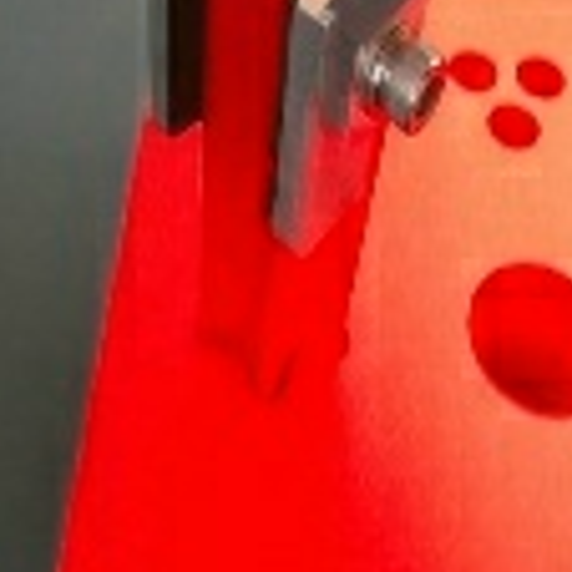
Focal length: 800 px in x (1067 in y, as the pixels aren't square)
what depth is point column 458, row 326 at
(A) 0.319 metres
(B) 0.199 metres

B

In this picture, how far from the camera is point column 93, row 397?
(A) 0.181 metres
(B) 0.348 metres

A

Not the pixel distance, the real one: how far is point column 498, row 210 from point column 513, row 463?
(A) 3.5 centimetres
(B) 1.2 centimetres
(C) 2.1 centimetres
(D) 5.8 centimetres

D

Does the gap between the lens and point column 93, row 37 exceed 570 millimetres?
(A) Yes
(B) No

B

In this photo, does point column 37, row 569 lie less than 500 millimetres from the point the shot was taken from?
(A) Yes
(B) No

A

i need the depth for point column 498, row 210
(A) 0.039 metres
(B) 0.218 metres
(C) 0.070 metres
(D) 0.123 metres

B

